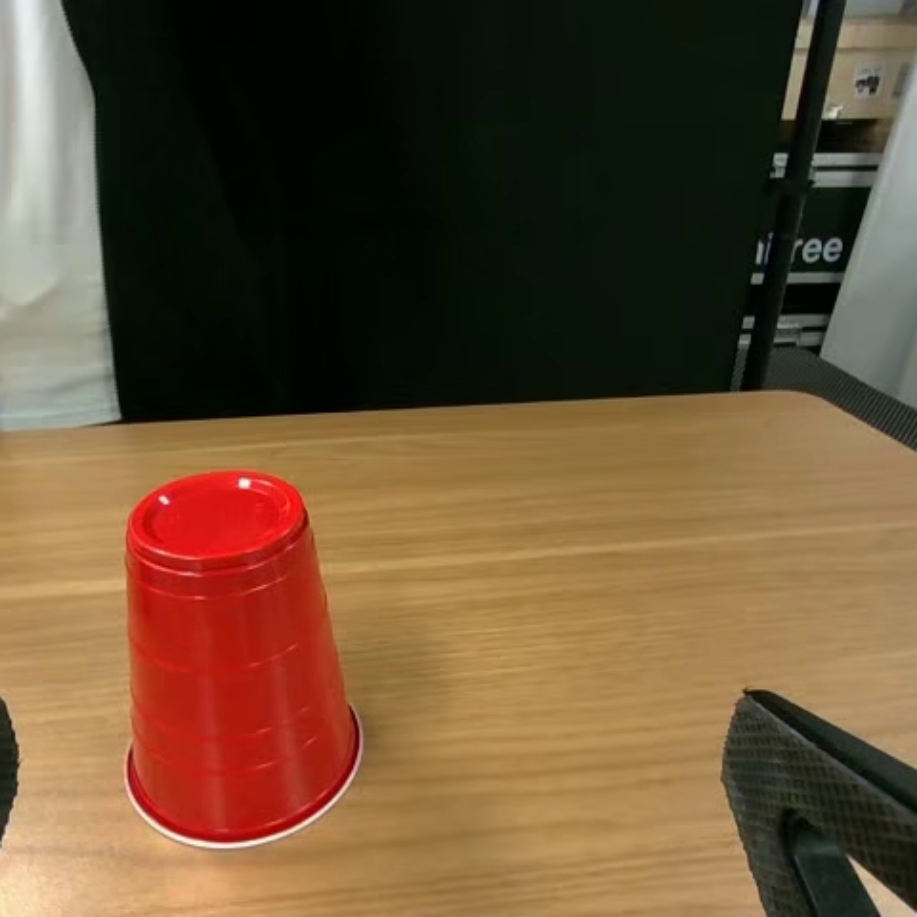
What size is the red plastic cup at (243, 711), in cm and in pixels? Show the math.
Actual size ≈ 13.7 cm
Edges: (243, 472), (243, 845)
Size in pixels = 845 - 472 = 373 px
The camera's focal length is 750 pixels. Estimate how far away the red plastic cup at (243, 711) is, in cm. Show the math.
Depth = focal length * actual size / size in pixels = 750 * 13.7 / 373 = 27.5 cm
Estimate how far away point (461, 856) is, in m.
0.264
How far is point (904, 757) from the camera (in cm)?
29.7
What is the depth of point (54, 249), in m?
0.589
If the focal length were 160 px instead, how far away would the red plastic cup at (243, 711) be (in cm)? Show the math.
Depth = focal length * actual size / size in pixels = 160 * 13.7 / 373 = 5.9 cm
